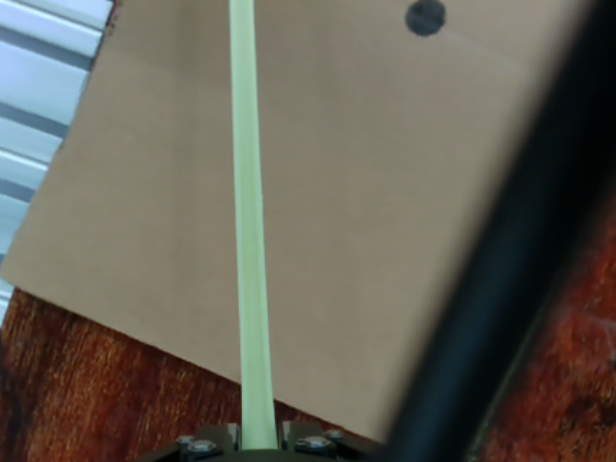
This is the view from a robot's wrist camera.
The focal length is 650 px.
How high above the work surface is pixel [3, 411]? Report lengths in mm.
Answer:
0 mm.
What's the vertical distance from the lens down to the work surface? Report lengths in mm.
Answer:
371 mm.
